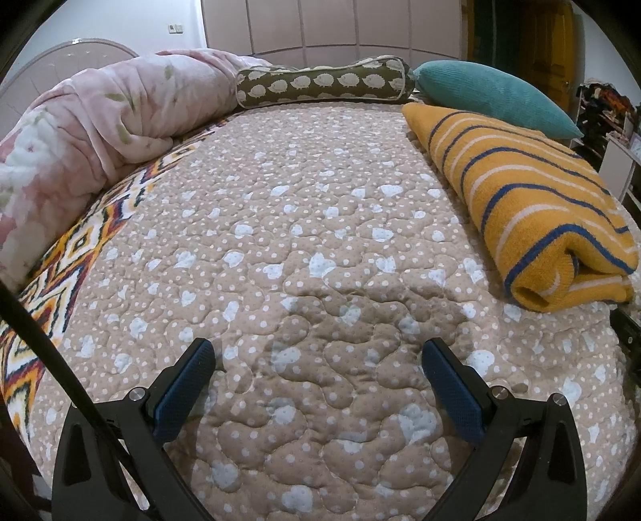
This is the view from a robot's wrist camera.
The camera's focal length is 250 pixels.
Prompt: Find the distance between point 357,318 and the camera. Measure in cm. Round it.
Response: about 12 cm

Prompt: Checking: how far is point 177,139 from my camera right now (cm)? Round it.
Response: about 43 cm

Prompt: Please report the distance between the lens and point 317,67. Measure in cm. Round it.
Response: about 41 cm

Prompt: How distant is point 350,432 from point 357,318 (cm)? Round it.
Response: about 5 cm

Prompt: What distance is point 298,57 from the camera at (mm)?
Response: about 1444 mm

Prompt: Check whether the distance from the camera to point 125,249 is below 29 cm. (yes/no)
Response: yes

